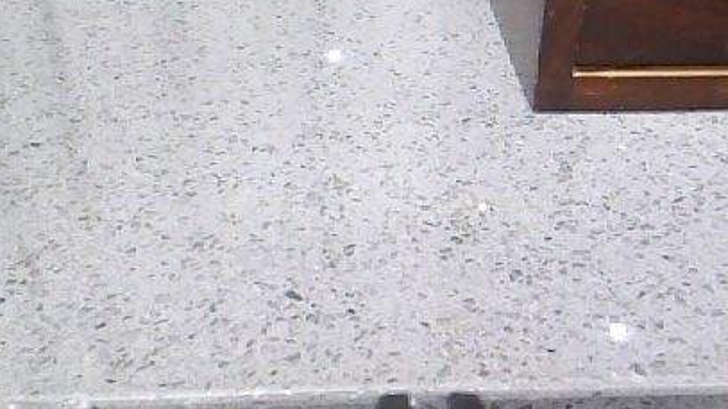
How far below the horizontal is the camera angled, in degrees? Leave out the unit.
36
